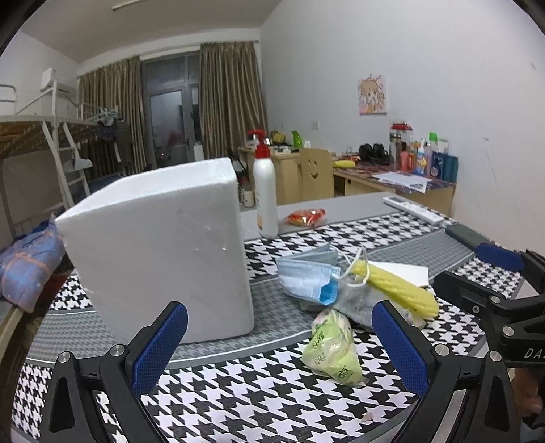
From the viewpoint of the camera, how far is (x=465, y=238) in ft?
1.09

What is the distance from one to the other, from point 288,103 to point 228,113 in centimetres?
119.3

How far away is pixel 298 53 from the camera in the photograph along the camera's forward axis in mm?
2087

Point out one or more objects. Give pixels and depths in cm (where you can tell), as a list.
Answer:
- yellow foam net [396,285]
- green tissue pack [332,347]: 15.3 cm
- white foam box [157,253]: 15.7 cm

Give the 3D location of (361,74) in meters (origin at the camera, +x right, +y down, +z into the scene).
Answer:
(0.670, -1.158, 1.353)

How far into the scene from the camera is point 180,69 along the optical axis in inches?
115.03

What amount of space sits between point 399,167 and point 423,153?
176mm

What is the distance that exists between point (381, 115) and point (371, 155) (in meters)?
0.36

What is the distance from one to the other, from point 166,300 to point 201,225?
0.262ft

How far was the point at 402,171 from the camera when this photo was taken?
1.06 meters

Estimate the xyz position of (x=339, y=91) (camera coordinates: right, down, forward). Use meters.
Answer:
(0.578, -1.158, 1.658)

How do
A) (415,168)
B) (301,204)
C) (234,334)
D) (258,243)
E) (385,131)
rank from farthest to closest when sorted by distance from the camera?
(385,131)
(415,168)
(301,204)
(258,243)
(234,334)

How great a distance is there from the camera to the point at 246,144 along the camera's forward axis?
10.476 ft

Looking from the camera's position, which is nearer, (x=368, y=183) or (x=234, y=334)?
(x=234, y=334)

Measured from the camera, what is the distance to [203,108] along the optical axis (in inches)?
125.30

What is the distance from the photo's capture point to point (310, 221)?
447 mm

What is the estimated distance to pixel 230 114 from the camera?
10.951 ft

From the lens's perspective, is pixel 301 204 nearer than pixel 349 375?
No
